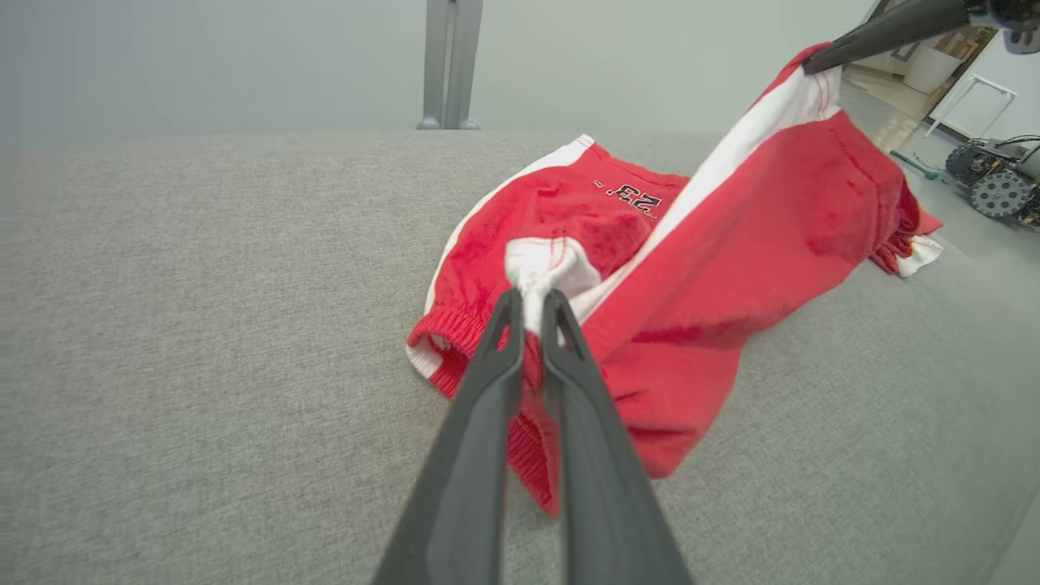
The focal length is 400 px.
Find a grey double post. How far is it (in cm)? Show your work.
Pixel: (449, 64)
Endpoints: (424, 63), (474, 65)
Apparent size = sqrt((474 - 424)**2 + (65 - 63)**2) = 50 px
Real size ~ 8.0 cm
Depth = focal length * real size / apparent size = 400 * 8.0 / 50 = 64.0 cm
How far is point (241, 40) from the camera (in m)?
0.50
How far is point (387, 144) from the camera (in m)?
0.35
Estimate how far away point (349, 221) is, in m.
0.26
